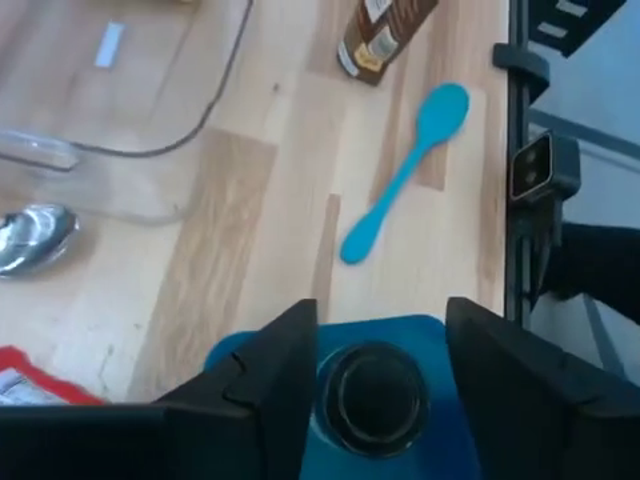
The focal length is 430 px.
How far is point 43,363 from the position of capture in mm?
249

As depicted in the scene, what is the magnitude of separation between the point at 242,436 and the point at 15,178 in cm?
29.7

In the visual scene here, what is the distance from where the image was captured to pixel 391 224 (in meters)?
0.319

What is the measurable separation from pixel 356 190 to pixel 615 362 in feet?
3.791

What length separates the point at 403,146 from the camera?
0.345 metres

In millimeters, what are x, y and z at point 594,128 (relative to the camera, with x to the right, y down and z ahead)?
(1060, -432, 1595)

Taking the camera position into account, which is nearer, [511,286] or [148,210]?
[148,210]

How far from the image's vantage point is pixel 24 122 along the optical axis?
292 millimetres

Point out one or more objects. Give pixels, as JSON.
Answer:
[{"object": "bin", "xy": [374, 335]}]

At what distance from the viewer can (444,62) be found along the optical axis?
0.385 m

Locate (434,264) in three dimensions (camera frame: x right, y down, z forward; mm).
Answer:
(85, 18, 315)

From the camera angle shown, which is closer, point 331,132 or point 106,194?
point 106,194

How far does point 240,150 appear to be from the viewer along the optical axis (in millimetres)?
316

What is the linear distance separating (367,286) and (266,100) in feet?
0.527

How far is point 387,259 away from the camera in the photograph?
0.309 m

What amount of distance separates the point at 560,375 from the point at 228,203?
0.857ft

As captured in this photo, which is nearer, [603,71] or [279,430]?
[279,430]

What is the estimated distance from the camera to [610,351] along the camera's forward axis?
1112 millimetres
